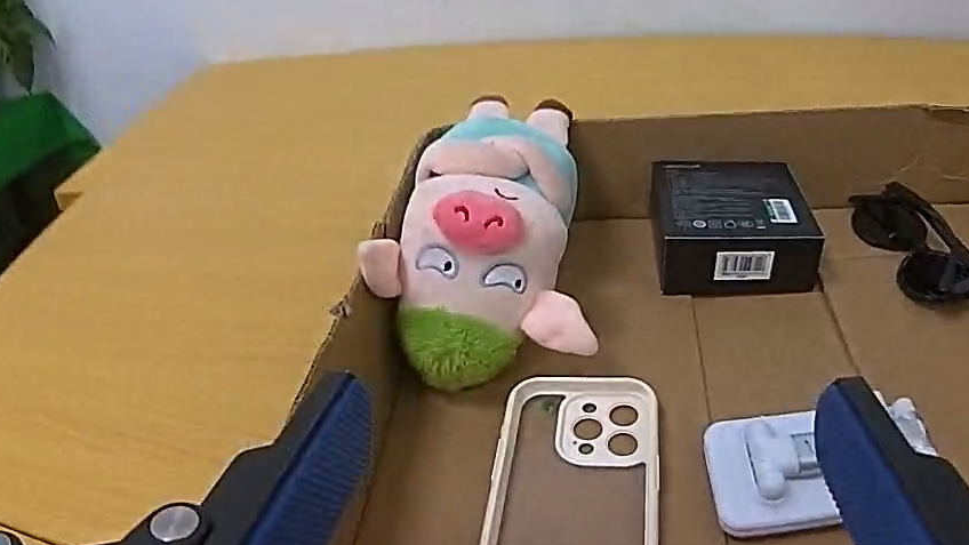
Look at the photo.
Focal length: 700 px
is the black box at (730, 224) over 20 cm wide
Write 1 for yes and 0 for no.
0
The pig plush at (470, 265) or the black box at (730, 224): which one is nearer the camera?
The pig plush.
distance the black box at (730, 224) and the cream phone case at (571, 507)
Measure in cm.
~20.0 cm.
